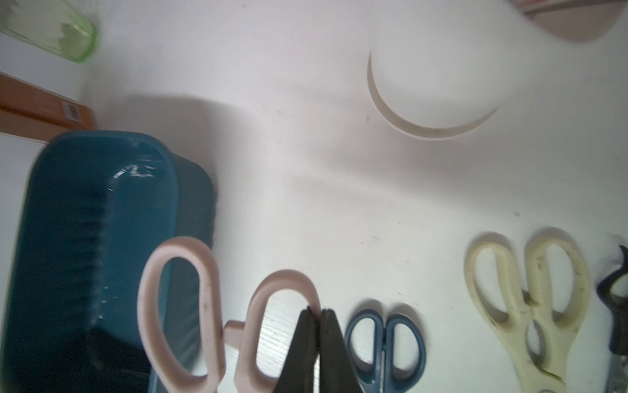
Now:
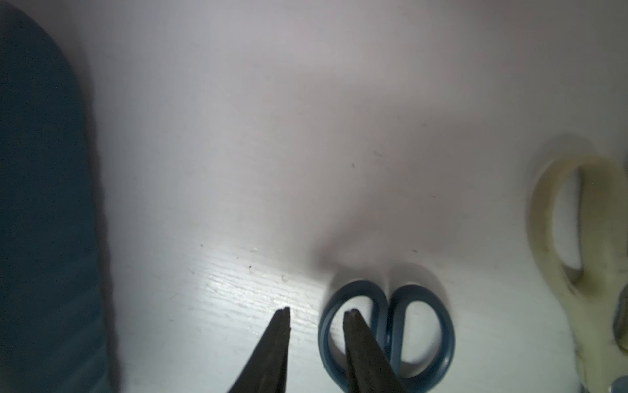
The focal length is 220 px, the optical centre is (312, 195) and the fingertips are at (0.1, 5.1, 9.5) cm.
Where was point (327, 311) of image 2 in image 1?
[347, 328]
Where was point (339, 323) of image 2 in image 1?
[355, 336]
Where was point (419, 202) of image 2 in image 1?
[400, 265]
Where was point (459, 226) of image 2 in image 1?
[424, 280]
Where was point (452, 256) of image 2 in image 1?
[423, 298]
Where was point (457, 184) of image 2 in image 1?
[420, 255]
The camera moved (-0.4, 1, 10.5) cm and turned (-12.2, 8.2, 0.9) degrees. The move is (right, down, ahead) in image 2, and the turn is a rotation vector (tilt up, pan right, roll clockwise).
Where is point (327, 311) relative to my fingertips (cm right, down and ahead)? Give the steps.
In image 1: (347, 328)
Lens distortion: small, but non-square pixels can throw off triangulation
Estimated depth ≈ 11.5 cm
Right of the camera ≈ 0.7 cm
Down from the camera ≈ 5.7 cm
Offset = (right, down, depth) − fingertips = (0.7, 5.7, 11.5) − (0.1, 5.1, 9.5) = (0.6, 0.6, 2.0) cm
Would closing now pinch that exact spot? no
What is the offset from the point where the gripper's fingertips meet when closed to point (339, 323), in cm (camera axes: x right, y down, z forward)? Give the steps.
In image 1: (355, 336)
Lens distortion: small, but non-square pixels can throw off triangulation
Estimated depth ≈ 11.9 cm
Right of the camera ≈ 1.4 cm
Down from the camera ≈ 6.4 cm
Offset = (right, down, depth) − fingertips = (1.4, 6.4, 11.9) − (0.1, 5.1, 9.5) = (1.3, 1.3, 2.4) cm
Would closing now pinch that exact spot? no
